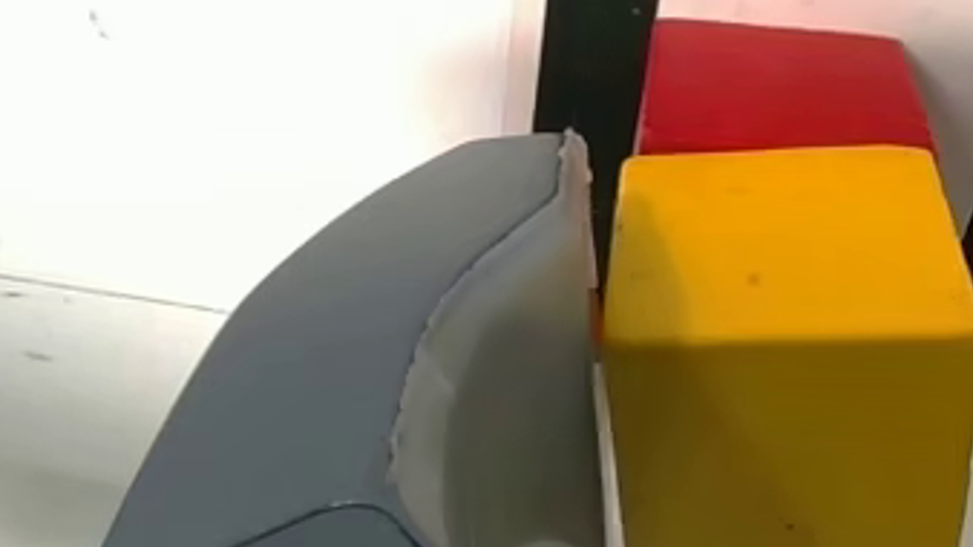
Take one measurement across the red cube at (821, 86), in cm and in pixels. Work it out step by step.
Real span ≈ 4.0 cm
Opposite edges: (646, 86), (919, 86)
Span in the image = 919 - 646 = 273 px
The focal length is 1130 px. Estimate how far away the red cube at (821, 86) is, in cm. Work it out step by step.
Depth = focal length · real span / span in the image = 1130 · 4.0 / 273 = 16.6 cm
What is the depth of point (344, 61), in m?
0.193
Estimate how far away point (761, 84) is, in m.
0.165
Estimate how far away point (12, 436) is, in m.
0.256
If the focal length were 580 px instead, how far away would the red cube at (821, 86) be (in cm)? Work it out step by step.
Depth = focal length · real span / span in the image = 580 · 4.0 / 273 = 8.5 cm
